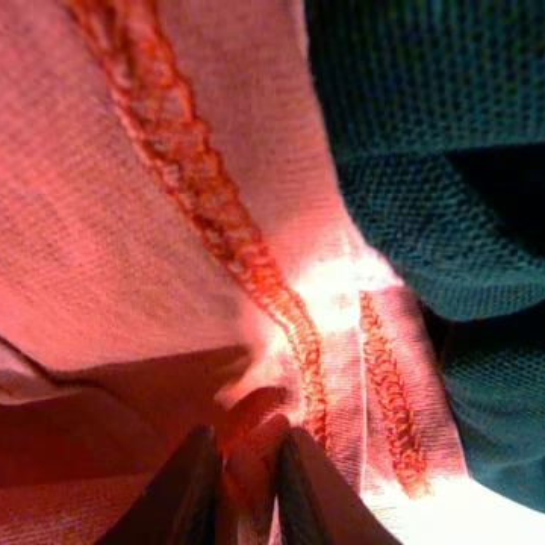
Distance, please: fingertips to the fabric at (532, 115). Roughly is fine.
~3in
